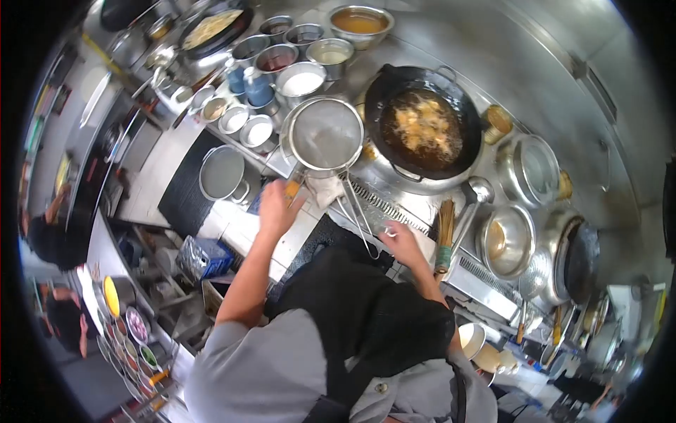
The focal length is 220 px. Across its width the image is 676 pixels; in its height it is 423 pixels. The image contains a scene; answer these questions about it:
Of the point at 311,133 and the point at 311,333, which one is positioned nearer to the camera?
the point at 311,333

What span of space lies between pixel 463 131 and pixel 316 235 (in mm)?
1127

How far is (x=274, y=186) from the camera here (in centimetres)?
48.1

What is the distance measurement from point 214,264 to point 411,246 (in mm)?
1213

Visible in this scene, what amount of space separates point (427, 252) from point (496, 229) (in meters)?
0.409

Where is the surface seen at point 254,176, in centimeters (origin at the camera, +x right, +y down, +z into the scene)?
(-53.9, -18.3, 111.4)

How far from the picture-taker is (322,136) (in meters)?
0.689

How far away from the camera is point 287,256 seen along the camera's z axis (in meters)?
1.444

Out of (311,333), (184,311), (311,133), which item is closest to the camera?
(311,333)

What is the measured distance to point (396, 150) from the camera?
2.210 ft

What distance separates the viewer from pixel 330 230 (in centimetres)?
149.5

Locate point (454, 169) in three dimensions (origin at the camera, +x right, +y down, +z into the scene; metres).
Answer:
(0.362, -0.137, 0.692)

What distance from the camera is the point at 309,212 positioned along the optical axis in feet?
4.828

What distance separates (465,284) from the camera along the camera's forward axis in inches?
27.24

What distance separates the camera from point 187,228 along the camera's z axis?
1.443 metres

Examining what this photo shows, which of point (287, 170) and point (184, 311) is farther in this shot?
point (184, 311)

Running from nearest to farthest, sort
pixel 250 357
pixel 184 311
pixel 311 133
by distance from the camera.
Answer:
pixel 250 357, pixel 311 133, pixel 184 311

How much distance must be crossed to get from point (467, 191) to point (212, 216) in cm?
171.0

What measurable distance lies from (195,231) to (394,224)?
1.633 meters

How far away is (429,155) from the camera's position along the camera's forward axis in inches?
27.13

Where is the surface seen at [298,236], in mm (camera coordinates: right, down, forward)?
(-366, 189, 1472)

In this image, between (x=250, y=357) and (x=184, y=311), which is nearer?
(x=250, y=357)

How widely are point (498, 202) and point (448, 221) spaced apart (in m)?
0.361
